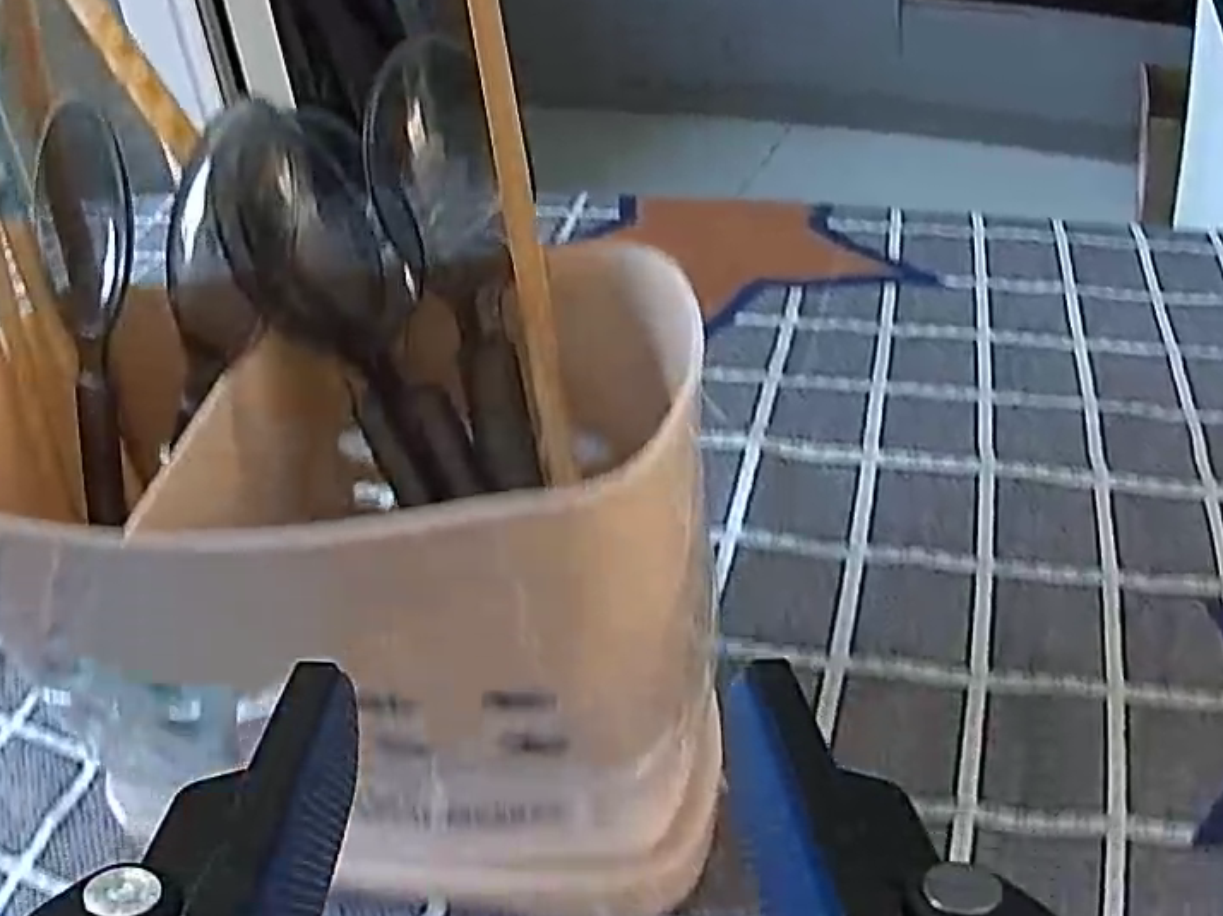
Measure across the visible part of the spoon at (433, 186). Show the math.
True size: about 8.2 cm
Edges: (409, 42), (478, 454)
Size in the image = sqrt((478 - 409)^2 + (454 - 42)^2) = 418 px
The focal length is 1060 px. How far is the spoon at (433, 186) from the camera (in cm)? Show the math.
Depth = focal length * true size / size in the image = 1060 * 8.2 / 418 = 20.8 cm
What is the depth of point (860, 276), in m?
0.424
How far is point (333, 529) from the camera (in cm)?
15.2
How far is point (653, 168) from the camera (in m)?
1.841
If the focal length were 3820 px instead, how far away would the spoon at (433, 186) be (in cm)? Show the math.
Depth = focal length * true size / size in the image = 3820 * 8.2 / 418 = 74.9 cm
